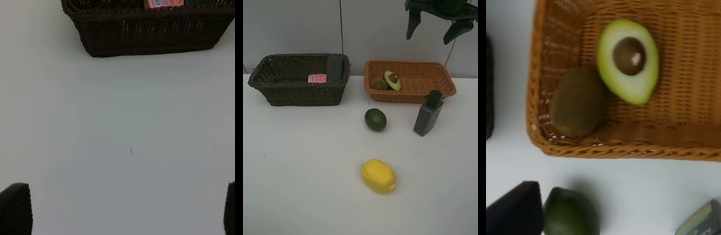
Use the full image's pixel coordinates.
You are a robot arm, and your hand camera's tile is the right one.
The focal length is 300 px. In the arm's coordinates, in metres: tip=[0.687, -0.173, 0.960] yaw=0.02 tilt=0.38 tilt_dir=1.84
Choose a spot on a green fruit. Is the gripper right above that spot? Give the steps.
Green fruit: pixel (570, 215)
Going straight down, the gripper lands at: (667, 147)
Offset right in the picture ~ -0.097 m
Offset up in the picture ~ -0.069 m
Picture right, in the arm's axes = (cos(yaw), sin(yaw)) = (cos(0.02), sin(0.02)) = (1.000, 0.020)
Picture up, in the arm's axes = (-sin(yaw), cos(yaw)) = (-0.020, 1.000)
Move = offset right * picture right + offset up * picture up = -0.097 * (1.000, 0.020) + (-0.069) * (-0.020, 1.000) = (-0.096, -0.071) m
New position = tip + move = (0.687, -0.173) + (-0.096, -0.071) = (0.591, -0.244) m
Distance to move = sqrt((-0.096)**2 + (-0.071)**2) = 0.119 m
Lined up (within 0.02 m)? 0.119 >= 0.02, so no
